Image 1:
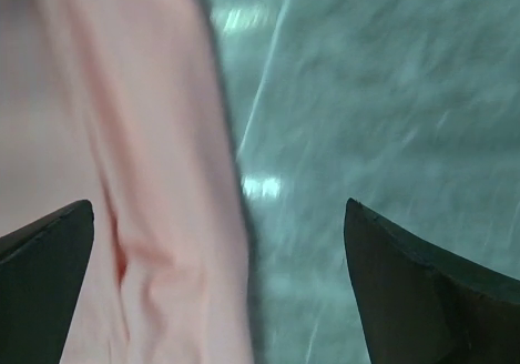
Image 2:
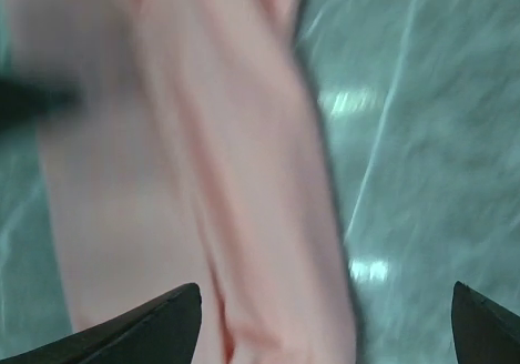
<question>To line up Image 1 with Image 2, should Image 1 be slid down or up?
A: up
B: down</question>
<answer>B</answer>
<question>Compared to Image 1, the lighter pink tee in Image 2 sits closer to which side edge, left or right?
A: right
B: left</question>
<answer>A</answer>
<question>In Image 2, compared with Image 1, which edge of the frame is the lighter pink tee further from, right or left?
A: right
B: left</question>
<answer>B</answer>
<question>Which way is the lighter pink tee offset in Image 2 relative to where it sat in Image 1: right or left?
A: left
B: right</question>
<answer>B</answer>
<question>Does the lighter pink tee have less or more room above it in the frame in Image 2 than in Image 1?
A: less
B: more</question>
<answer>B</answer>
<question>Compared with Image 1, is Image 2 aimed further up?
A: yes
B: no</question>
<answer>A</answer>
